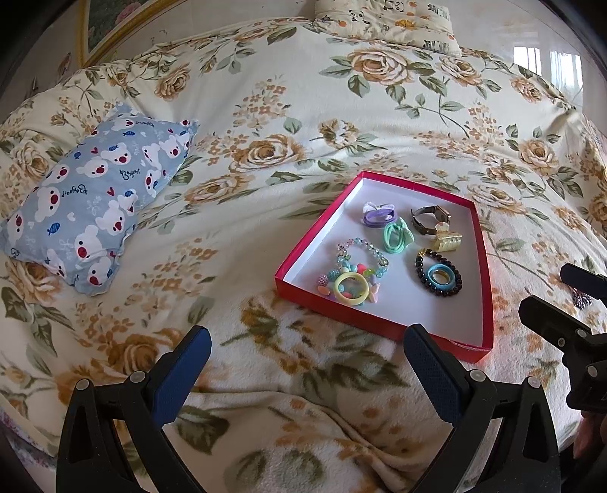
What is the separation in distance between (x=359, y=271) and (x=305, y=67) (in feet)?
1.78

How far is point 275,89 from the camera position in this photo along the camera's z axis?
18.82 inches

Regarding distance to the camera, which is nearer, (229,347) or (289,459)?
(289,459)

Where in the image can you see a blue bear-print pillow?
(90, 200)

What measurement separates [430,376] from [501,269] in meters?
0.26

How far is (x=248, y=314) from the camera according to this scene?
0.23 metres

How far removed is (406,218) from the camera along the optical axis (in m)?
0.33

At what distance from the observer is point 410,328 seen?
103 mm

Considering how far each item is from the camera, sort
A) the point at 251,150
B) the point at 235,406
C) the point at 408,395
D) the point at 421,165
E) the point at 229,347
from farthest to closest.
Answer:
the point at 251,150 > the point at 421,165 > the point at 229,347 > the point at 235,406 > the point at 408,395

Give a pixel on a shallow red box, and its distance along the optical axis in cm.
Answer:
(314,231), 27.6 cm

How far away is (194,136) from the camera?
0.56 meters

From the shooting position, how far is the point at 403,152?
51.0 centimetres

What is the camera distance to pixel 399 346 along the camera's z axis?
0.623ft

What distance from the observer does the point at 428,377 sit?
0.08 meters

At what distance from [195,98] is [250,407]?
0.75 metres

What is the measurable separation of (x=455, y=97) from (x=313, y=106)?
16.26 inches

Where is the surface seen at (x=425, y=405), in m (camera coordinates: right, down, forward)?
(0.096, 0.119, 0.146)

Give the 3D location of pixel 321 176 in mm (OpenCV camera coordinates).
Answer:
(29, -172, 460)

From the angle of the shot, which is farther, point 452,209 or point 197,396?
point 452,209
